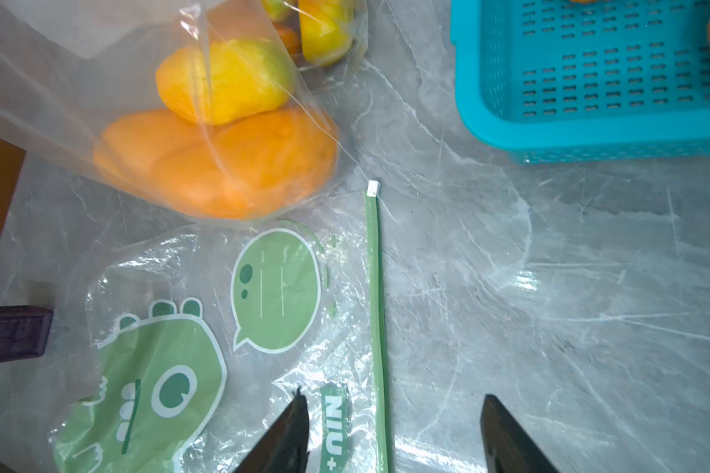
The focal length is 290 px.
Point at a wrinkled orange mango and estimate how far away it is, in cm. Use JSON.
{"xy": [247, 168], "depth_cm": 22.4}
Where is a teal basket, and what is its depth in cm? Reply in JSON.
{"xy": [594, 81], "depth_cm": 23.0}
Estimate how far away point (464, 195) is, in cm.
25.0
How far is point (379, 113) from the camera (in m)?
0.285
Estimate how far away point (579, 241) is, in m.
0.220
